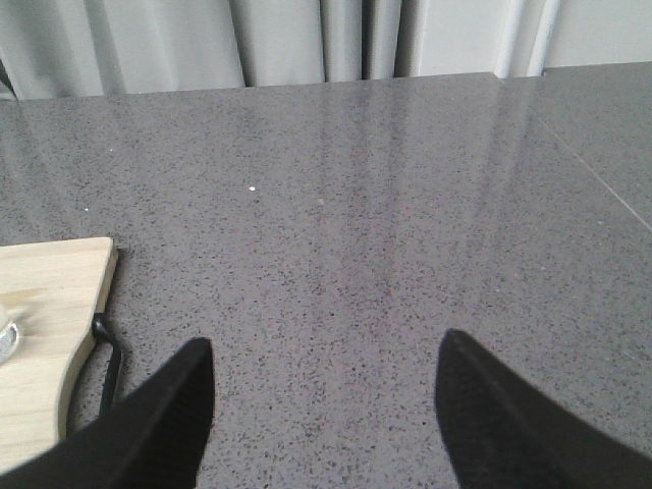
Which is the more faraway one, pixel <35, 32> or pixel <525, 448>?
pixel <35, 32>
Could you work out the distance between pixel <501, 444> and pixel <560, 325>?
12.3 in
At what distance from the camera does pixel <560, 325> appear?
14.2 in
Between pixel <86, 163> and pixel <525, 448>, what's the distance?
21.7 in
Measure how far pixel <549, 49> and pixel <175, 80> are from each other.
20.4 in
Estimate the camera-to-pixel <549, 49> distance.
27.8 in
